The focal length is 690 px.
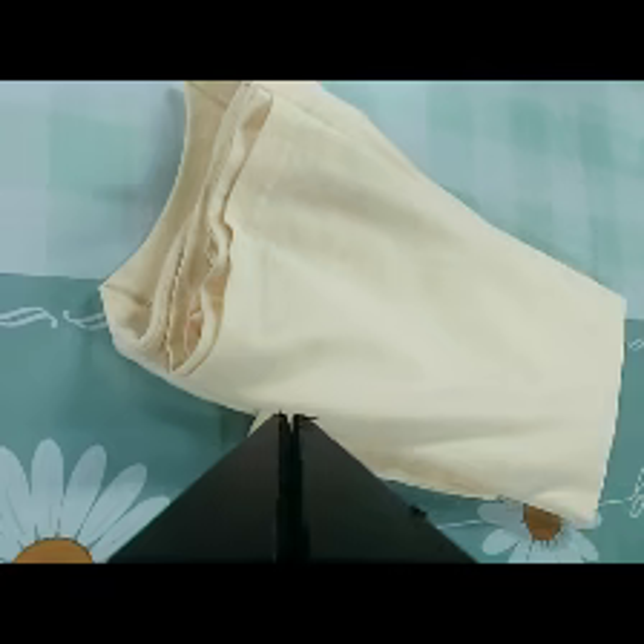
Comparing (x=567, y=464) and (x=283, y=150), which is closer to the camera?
(x=283, y=150)

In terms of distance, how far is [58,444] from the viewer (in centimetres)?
30.3

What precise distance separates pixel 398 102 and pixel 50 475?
306 millimetres

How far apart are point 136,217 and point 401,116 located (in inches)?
7.74

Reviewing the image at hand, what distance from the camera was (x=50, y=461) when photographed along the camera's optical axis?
0.300 m

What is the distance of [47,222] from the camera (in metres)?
0.313

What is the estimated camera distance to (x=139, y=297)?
1.085 ft

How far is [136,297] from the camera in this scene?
1.083ft

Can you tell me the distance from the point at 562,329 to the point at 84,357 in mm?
307

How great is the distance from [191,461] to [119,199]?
0.430 feet

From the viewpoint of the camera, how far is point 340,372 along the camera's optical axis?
351mm

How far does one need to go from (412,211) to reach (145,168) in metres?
0.148

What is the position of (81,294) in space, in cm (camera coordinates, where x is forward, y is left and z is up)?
(31.7, 10.0, 1.8)

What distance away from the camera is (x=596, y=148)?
55.3cm

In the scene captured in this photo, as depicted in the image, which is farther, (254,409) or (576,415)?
(576,415)

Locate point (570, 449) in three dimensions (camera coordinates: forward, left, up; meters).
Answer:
(0.439, -0.172, -0.074)

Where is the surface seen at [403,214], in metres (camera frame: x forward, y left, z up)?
(0.386, -0.058, 0.067)

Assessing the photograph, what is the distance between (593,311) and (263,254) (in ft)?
0.871

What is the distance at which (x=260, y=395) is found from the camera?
1.074ft

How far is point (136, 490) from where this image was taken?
31.9 centimetres
